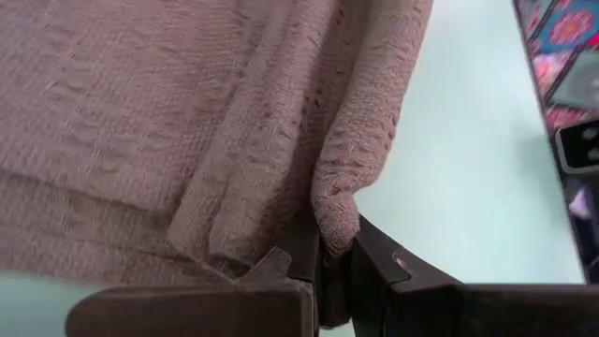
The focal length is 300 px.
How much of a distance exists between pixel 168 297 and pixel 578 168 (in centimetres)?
34.2

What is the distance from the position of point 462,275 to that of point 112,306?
179mm

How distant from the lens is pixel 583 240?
244 mm

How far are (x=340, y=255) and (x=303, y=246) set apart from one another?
1.6cm

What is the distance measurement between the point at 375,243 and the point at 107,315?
0.192 feet

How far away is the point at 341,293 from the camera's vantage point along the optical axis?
0.086m

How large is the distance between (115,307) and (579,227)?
0.331 m

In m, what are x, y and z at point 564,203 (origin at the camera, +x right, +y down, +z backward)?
(0.221, 0.027, -0.251)

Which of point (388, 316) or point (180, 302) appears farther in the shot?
point (388, 316)

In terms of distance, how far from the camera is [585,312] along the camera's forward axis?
0.036 metres

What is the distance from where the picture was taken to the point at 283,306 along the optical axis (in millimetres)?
36

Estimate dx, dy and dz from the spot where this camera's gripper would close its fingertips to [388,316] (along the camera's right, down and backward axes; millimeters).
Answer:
(6, 8, 53)

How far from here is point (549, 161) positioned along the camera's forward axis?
0.860ft

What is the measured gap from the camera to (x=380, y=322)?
61mm

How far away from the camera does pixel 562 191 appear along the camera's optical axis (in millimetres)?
256

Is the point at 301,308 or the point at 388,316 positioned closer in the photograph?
the point at 301,308

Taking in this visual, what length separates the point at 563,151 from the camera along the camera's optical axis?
0.269 metres

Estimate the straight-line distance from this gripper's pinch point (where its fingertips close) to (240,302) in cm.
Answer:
7.6

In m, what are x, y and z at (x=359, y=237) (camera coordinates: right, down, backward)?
(0.015, 0.018, -0.081)

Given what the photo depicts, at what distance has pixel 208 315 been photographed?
0.119 ft

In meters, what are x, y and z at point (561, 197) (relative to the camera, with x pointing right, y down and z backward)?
(0.217, 0.022, -0.251)
